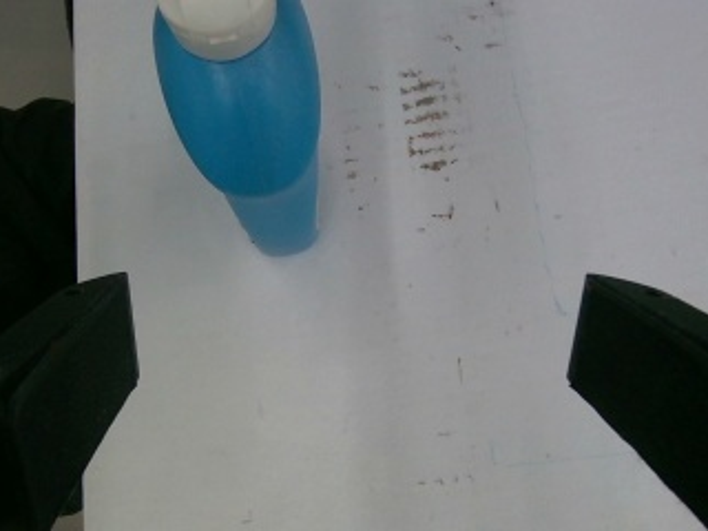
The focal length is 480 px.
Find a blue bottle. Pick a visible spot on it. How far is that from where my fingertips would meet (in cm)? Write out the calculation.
Where the fingertips would meet: at (344, 302), depth ≈ 11.2 cm
Blue bottle: at (233, 45), depth ≈ 13.9 cm
Ahead = object depth − fingertip depth = 13.9 − 11.2 = 2.7 cm
Right of the fingertips ≈ -3.0 cm
Down from the fingertips ≈ -7.3 cm
Straight-line distance = √(ahead² + right² + down²) = √(2.7² + (-3.0)² + (-7.3)²) = 8.3 cm
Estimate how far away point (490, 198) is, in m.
0.308
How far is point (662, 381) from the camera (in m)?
0.073
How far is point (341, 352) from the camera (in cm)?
29.8
